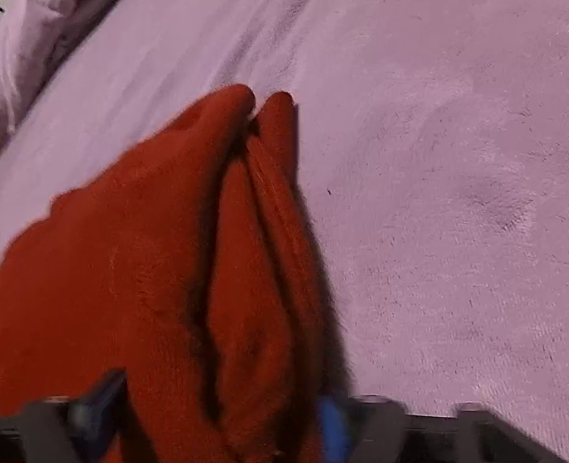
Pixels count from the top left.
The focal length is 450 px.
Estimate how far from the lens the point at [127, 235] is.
6.6 in.
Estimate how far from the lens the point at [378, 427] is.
3.1 in.
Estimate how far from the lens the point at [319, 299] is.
5.7 in.
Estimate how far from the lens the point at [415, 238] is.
5.6 in.
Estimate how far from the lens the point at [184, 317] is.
5.3 in.
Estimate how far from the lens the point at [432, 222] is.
5.5 in.
